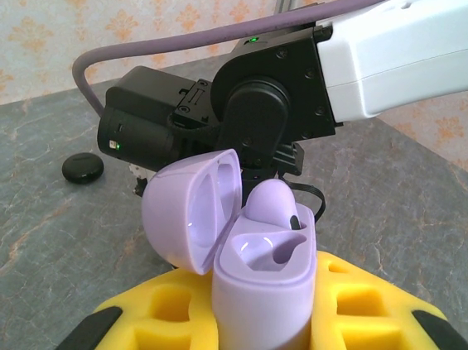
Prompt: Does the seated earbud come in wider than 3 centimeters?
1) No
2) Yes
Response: 1

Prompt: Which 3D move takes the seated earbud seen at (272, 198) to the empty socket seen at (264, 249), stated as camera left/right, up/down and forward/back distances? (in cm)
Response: left by 0.2 centimeters, down by 1.0 centimeters, back by 0.8 centimeters

